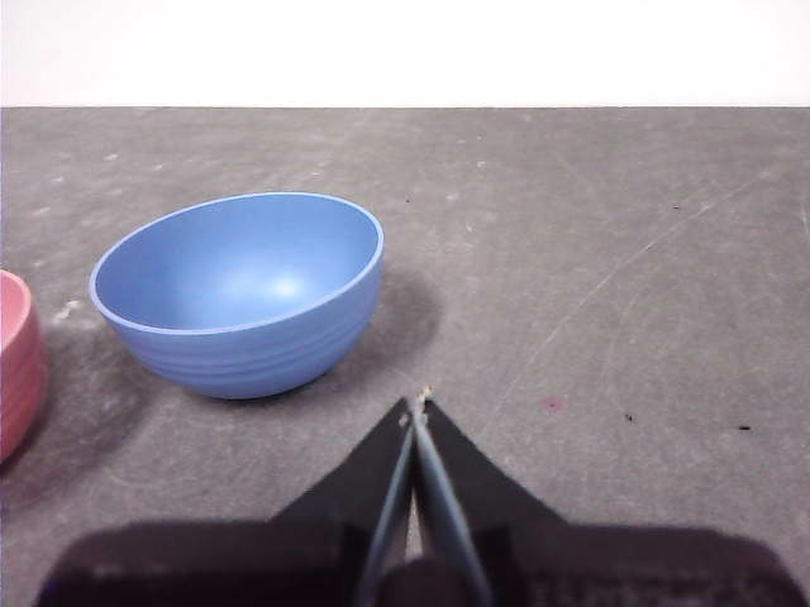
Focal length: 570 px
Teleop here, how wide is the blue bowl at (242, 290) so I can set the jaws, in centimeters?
Best guess: 12.6 centimeters.
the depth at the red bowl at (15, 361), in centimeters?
24.6 centimeters.
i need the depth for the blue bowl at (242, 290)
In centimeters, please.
Approximately 36.5 centimeters.
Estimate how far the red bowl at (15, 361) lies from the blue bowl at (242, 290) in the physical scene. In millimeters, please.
Around 138 millimeters.
